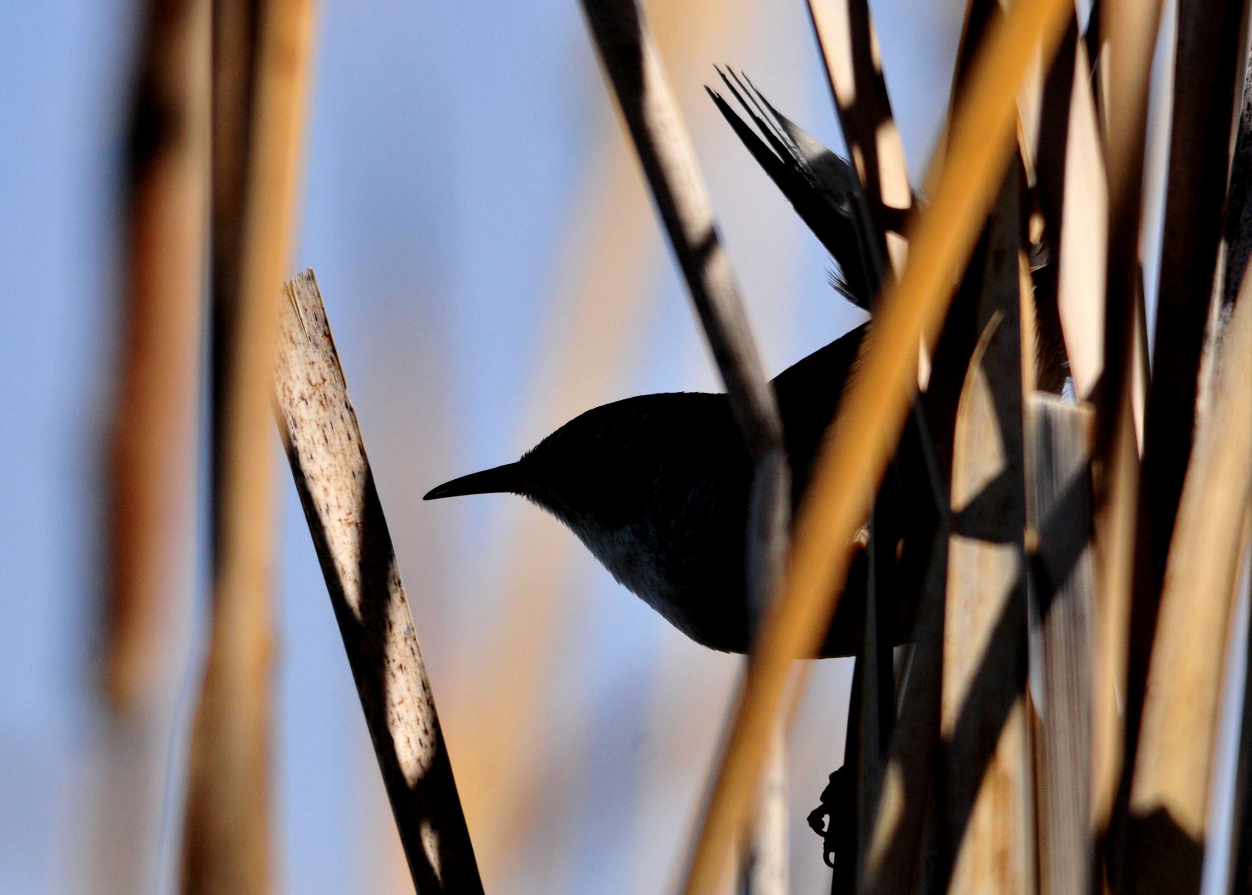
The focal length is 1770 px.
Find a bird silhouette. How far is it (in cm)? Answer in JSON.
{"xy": [695, 443], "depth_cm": 25.7}
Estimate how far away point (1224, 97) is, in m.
0.162
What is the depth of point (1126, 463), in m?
0.158
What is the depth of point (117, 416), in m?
0.132
